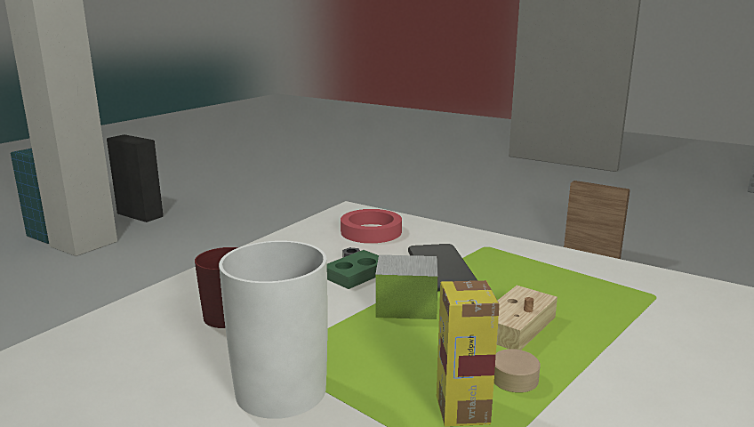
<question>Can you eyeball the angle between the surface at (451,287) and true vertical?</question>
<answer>90 deg</answer>
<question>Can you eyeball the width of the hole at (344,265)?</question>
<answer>25 mm</answer>
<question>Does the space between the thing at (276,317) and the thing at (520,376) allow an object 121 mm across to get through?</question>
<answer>yep</answer>
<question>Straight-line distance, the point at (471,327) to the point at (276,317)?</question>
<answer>172 mm</answer>
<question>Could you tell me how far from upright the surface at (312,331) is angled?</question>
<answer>1 deg</answer>
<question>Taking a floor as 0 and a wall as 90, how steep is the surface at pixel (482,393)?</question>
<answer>90 deg</answer>
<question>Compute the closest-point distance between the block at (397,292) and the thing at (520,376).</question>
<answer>122 mm</answer>
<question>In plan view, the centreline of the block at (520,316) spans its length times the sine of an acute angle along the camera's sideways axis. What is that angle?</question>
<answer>38 deg</answer>
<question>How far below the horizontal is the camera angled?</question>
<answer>19 deg</answer>
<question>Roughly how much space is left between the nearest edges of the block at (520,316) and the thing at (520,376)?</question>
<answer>30 mm</answer>
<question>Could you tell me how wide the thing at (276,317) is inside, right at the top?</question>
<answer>94 mm</answer>
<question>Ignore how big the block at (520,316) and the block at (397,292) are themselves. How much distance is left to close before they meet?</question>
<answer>60 mm</answer>
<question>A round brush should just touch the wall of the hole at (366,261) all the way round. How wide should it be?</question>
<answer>27 mm</answer>
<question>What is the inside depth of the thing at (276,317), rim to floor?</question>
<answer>137 mm</answer>
